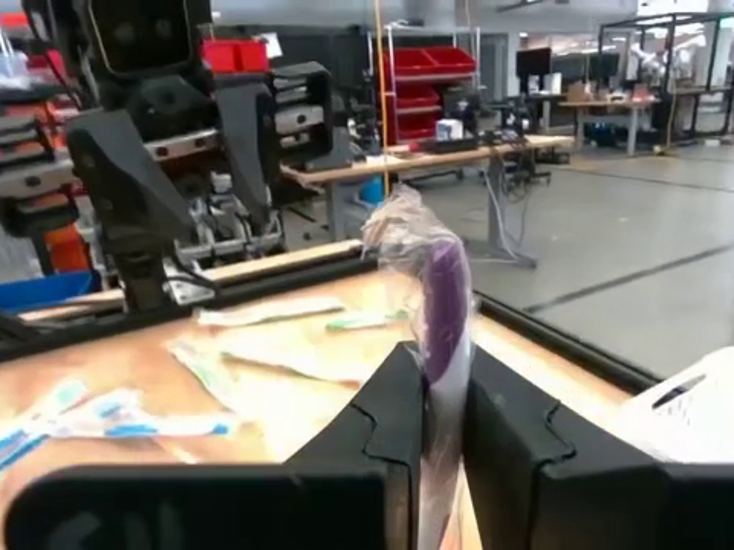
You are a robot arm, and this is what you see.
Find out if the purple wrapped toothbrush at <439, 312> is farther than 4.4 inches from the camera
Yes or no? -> No
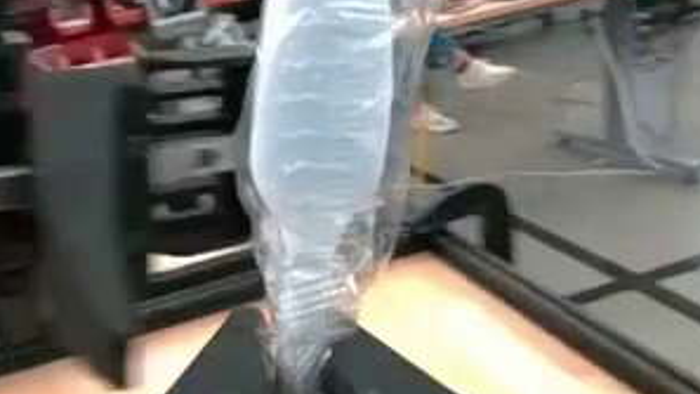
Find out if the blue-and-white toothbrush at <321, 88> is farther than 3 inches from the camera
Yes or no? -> Yes
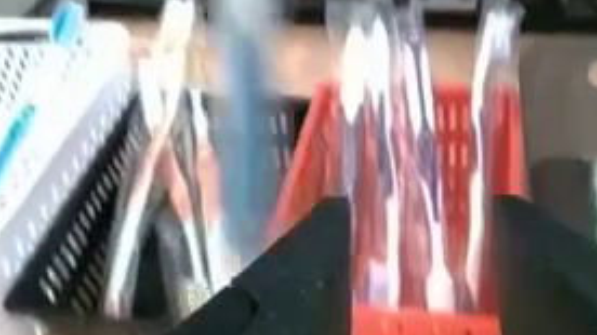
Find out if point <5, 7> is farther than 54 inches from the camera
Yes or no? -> Yes
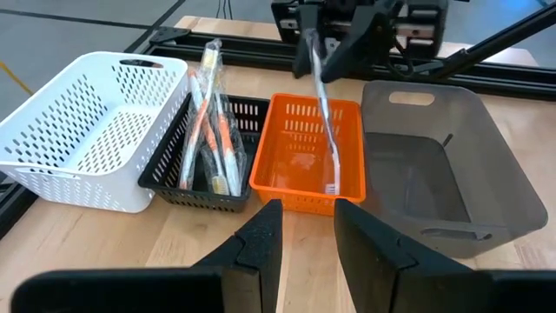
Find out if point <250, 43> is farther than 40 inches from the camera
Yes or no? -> No
